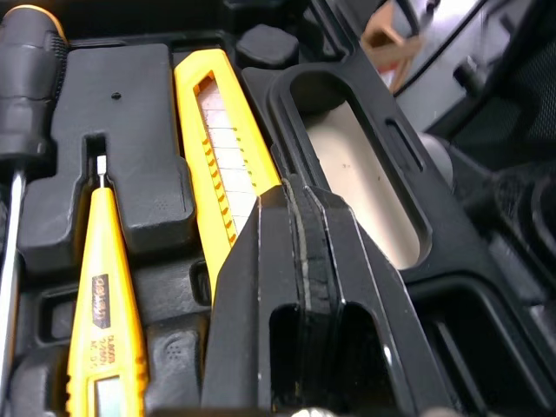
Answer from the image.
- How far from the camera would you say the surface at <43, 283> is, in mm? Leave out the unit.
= 99
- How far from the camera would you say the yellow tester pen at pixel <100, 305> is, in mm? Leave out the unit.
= 91
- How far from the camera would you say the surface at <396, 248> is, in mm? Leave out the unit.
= 132
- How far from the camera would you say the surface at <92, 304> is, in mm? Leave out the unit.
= 91
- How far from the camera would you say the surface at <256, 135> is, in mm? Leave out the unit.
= 121
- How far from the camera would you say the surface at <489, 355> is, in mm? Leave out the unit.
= 97
